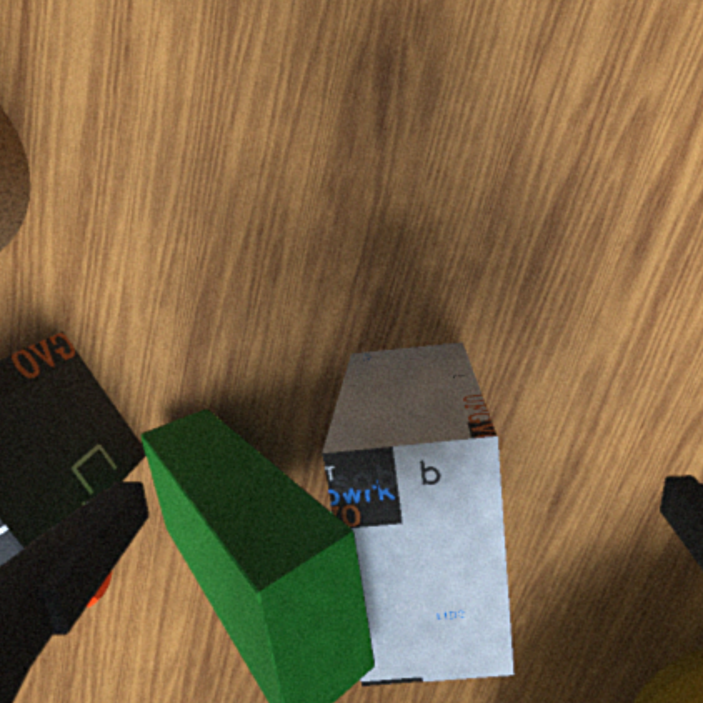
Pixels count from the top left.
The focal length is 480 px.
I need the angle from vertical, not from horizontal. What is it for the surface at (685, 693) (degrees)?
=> 34°
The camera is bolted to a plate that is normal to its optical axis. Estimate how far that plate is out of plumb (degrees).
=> 69°
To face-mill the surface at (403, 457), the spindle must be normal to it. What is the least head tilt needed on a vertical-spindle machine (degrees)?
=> 0°
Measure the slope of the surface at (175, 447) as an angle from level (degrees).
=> 90°
